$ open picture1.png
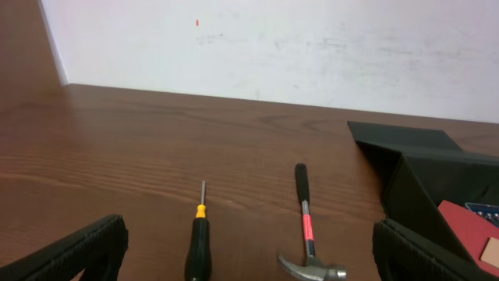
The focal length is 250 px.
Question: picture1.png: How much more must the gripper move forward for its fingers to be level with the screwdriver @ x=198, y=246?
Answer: Around 114 millimetres

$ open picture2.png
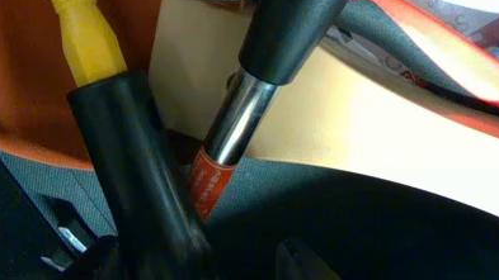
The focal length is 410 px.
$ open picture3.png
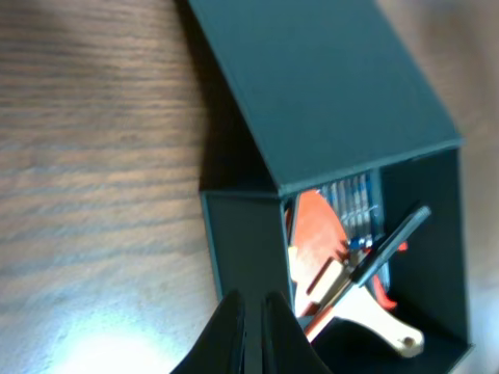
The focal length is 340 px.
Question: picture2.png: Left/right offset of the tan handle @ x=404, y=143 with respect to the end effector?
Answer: 44 millimetres right

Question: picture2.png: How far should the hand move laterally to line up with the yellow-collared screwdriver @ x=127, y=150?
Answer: 14 millimetres left

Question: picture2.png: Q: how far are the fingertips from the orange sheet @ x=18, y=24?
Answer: Around 76 millimetres

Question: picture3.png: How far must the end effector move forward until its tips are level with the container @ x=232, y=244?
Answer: Around 101 millimetres

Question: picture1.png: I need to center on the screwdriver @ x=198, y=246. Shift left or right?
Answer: Left

